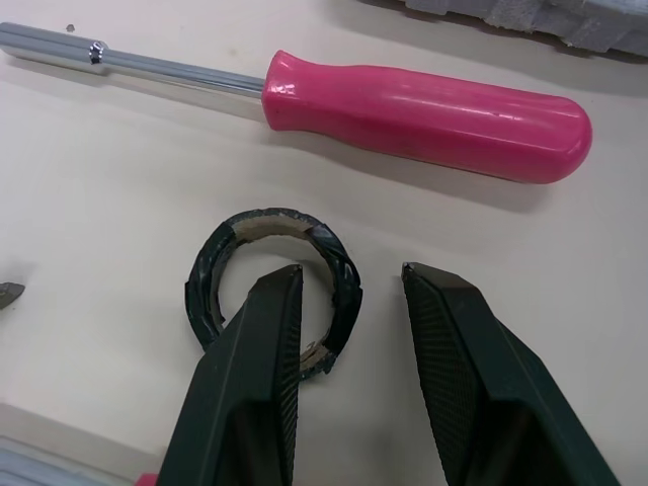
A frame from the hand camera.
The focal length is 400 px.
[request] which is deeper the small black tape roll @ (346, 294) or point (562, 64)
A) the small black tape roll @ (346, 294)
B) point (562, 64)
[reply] B) point (562, 64)
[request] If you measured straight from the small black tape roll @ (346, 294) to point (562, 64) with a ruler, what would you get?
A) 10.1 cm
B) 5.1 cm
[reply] A) 10.1 cm
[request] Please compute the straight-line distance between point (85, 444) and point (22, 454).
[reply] 1.4 cm
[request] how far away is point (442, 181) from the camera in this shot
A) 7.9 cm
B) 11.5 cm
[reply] B) 11.5 cm
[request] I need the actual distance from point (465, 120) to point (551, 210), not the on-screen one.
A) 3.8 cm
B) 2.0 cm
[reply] A) 3.8 cm
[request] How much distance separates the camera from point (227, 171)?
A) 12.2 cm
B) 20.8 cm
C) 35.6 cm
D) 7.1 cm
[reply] A) 12.2 cm
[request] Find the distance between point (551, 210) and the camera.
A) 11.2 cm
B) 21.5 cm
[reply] A) 11.2 cm
